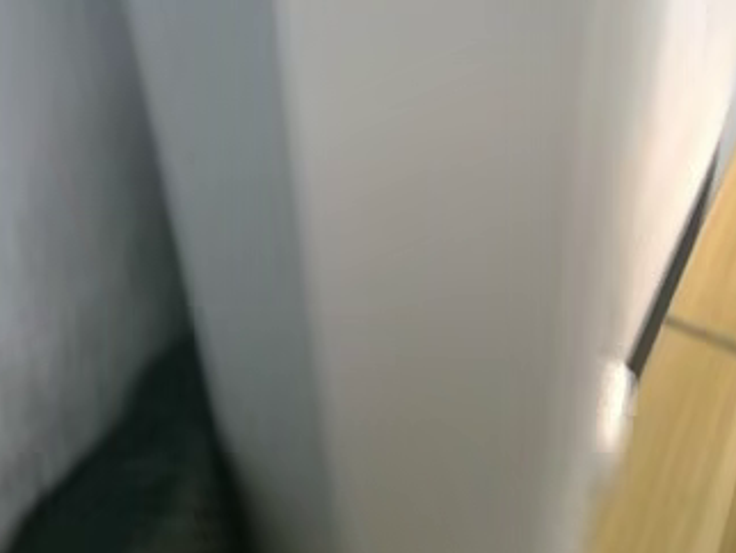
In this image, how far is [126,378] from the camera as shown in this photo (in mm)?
76

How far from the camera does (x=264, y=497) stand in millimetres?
77

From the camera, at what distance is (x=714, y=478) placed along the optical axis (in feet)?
1.227

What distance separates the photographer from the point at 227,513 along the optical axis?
0.245 ft
